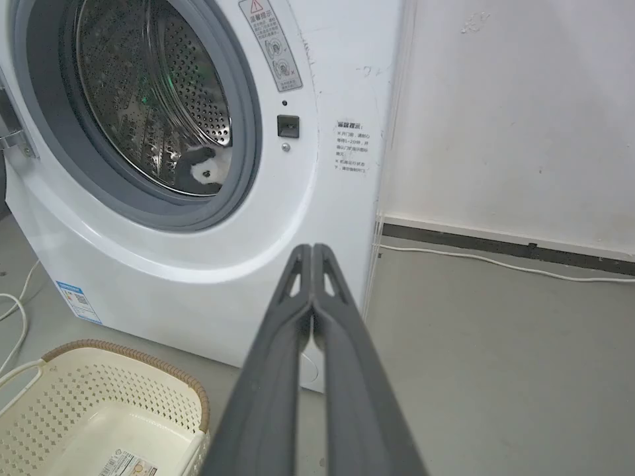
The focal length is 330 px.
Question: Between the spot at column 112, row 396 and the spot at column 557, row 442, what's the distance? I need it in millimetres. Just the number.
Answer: 762

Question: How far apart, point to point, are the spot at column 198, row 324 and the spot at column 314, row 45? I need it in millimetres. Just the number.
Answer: 466

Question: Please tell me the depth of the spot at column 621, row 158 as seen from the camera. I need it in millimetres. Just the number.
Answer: 698

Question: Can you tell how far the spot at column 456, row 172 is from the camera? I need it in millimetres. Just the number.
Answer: 818

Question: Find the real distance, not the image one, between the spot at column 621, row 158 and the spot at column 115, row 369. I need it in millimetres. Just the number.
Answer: 1081

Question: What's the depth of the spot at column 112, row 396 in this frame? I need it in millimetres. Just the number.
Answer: 547

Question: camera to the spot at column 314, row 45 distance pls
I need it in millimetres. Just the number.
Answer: 257

